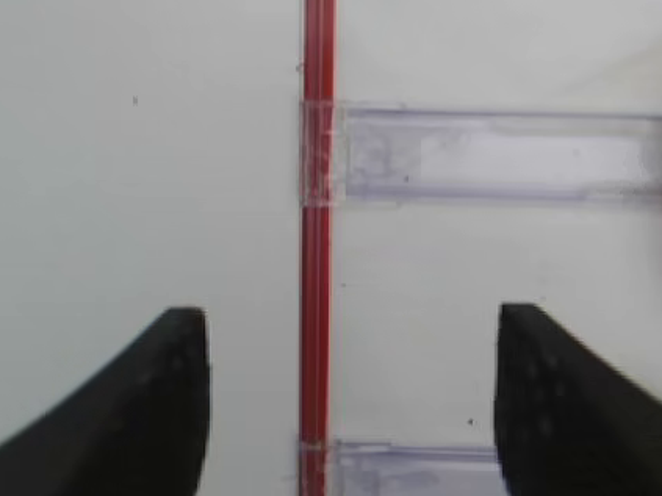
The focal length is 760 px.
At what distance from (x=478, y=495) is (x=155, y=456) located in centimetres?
25.0

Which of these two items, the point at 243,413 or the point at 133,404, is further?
the point at 243,413

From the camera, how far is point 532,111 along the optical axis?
10.45 inches

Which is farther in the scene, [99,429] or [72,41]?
[72,41]

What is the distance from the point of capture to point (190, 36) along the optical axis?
0.263 m

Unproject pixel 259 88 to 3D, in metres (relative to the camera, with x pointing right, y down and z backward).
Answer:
(-0.026, -0.056, -0.268)

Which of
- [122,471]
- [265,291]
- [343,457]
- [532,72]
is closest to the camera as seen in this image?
[122,471]

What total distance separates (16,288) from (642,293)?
0.237 m

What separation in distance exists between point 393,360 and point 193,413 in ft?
0.643

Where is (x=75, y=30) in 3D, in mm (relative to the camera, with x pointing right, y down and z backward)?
(-89, -76, -265)

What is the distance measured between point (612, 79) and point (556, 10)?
0.031 m

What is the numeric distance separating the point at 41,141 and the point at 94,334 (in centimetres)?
7.8

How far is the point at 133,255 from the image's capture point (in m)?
0.293

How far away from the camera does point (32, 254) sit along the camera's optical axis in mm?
295

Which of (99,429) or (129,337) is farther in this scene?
(129,337)

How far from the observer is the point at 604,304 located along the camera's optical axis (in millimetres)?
289

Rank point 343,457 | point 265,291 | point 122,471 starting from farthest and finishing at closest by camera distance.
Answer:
1. point 343,457
2. point 265,291
3. point 122,471

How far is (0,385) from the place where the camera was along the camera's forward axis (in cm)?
31.6

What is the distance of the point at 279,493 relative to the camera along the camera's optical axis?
12.83 inches

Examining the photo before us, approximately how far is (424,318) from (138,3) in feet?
0.508

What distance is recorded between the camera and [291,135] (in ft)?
0.897

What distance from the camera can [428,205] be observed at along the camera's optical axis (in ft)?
0.918

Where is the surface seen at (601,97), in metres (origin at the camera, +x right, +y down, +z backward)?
(0.094, -0.052, -0.262)
